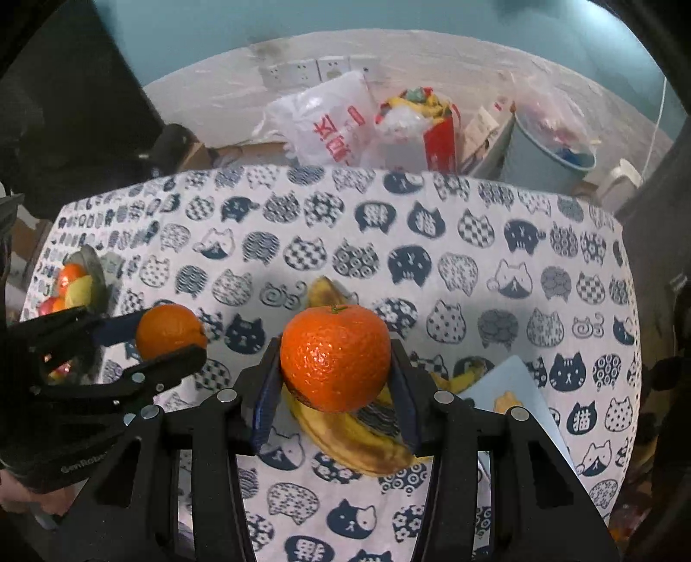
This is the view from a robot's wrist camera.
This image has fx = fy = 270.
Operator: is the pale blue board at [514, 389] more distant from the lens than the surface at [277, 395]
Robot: Yes
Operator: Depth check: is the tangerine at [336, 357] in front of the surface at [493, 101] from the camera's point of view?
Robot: Yes
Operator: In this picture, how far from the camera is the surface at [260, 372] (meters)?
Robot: The surface at [260, 372] sits about 0.092 meters away.
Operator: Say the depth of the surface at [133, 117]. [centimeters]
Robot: The surface at [133, 117] sits about 62.0 centimeters away.
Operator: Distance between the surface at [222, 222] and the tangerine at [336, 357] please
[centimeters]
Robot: roughly 24.0 centimeters
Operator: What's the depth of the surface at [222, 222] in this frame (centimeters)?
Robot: Somewhere near 27.4 centimeters.
